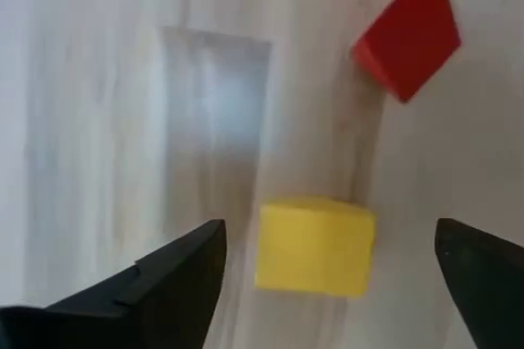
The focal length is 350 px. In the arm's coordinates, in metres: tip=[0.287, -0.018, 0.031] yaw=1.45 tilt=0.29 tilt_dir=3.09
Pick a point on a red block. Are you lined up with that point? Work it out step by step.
Red block: at (407, 45)
Spot straight below the gripper: (330, 234)
Error right in the picture: about 0.025 m
Error up in the picture: about 0.060 m
Picture right, in the arm's axes = (cos(yaw), sin(yaw)) = (cos(1.45), sin(1.45)) = (0.121, 0.993)
Picture up, in the arm's axes = (-sin(yaw), cos(yaw)) = (-0.993, 0.121)
Move = error right * picture right + error up * picture up = 0.025 * (0.121, 0.993) + 0.060 * (-0.993, 0.121) = (-0.057, 0.032) m
New position = tip + move = (0.287, -0.018) + (-0.057, 0.032) = (0.230, 0.014) m
Distance to move = sqrt((-0.057)^2 + 0.032^2) = 0.065 m
Lined up (within 0.02 m)? 0.065 >= 0.02, so no
